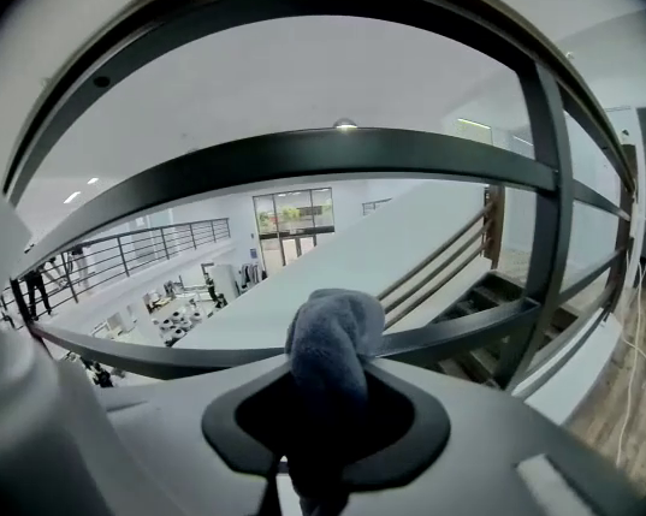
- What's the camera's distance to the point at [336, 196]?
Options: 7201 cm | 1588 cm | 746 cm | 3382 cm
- 746 cm
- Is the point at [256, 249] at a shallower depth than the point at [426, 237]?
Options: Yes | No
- No
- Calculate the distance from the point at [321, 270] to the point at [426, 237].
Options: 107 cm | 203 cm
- 107 cm
